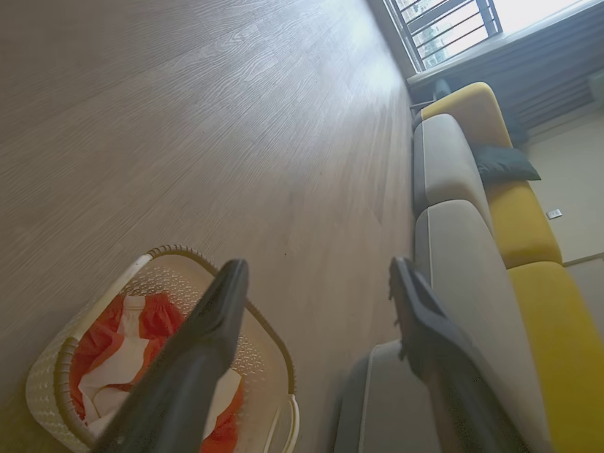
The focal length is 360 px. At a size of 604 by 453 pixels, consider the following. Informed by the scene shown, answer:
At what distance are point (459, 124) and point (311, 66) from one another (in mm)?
1854

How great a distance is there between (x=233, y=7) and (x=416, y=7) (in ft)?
10.17

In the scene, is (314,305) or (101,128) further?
(314,305)

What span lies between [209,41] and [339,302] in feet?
2.57

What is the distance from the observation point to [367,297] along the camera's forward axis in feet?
3.87

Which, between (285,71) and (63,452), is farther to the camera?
(285,71)

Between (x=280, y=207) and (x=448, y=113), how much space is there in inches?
96.83

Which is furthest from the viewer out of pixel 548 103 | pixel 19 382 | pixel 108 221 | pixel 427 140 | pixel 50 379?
pixel 548 103

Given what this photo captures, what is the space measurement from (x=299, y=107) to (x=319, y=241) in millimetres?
501

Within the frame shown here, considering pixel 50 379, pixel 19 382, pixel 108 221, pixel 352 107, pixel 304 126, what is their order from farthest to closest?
1. pixel 352 107
2. pixel 304 126
3. pixel 108 221
4. pixel 19 382
5. pixel 50 379

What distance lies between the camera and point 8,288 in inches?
17.05

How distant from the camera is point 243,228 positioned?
31.48 inches

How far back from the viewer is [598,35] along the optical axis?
9.861 feet

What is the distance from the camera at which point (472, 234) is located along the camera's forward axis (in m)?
1.55

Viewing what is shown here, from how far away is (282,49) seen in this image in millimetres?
1303

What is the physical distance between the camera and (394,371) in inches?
29.74

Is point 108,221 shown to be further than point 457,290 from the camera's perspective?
No

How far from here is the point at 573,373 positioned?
55.73 inches

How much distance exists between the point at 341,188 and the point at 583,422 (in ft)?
4.31

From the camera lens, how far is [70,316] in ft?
1.55

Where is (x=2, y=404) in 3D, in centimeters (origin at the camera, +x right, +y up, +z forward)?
(-31.8, -18.9, 39.1)

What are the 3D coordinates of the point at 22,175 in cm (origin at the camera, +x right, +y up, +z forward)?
(-36.6, 6.7, 48.8)

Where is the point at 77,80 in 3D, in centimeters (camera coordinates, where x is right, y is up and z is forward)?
(-36.3, 23.7, 59.9)
